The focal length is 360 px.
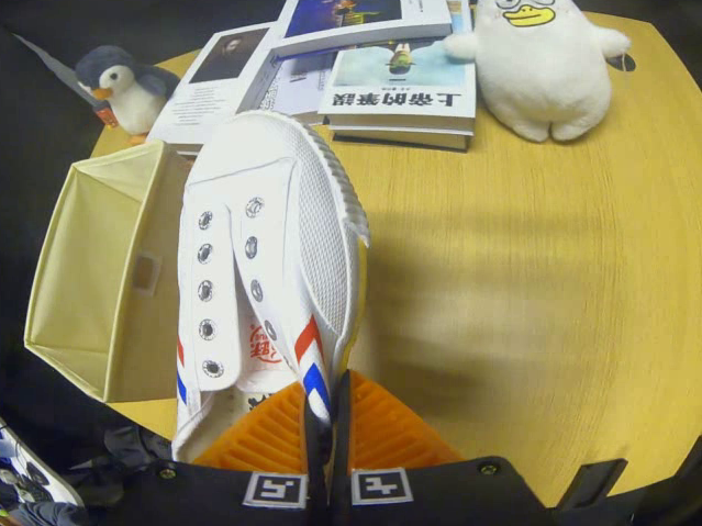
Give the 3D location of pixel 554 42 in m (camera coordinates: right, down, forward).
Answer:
(0.188, -0.218, 0.224)

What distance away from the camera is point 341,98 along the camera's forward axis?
0.358 meters

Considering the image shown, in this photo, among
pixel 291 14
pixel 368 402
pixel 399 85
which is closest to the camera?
pixel 368 402

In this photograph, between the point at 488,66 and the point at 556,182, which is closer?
the point at 488,66

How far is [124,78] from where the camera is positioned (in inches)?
16.01

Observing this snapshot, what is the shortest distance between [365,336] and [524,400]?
177 mm

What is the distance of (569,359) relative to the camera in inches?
11.40

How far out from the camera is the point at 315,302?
119 mm

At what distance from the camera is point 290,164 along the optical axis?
4.99 inches

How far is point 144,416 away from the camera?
0.406 meters

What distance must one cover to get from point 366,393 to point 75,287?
429 mm

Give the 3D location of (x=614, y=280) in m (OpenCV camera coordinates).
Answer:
(0.268, 0.027, 0.296)

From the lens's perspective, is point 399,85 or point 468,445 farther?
point 399,85

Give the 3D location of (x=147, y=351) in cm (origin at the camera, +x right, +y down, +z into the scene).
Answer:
(-18.7, 10.0, 29.1)

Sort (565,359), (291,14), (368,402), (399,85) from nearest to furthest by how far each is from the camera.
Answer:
(368,402)
(565,359)
(399,85)
(291,14)

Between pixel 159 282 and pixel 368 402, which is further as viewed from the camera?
pixel 159 282

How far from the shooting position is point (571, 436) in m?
0.263

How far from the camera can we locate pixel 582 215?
12.74 inches

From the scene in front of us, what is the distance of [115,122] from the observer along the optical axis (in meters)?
0.524

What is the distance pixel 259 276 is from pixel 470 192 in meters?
0.307

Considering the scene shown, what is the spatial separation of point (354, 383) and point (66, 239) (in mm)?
428

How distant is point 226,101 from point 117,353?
0.387 metres

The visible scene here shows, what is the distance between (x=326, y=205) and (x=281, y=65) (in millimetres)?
484
